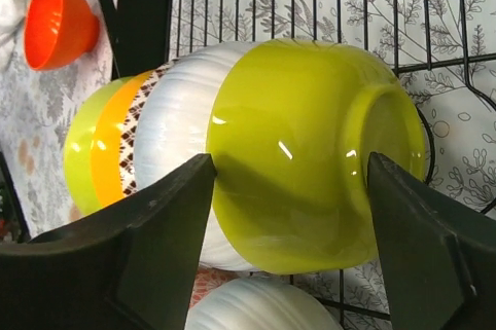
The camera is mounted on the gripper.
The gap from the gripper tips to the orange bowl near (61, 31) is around three hundred eighty-seven millimetres.
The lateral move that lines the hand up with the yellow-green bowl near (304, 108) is five millimetres right.
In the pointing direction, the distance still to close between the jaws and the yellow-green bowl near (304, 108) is seven millimetres.
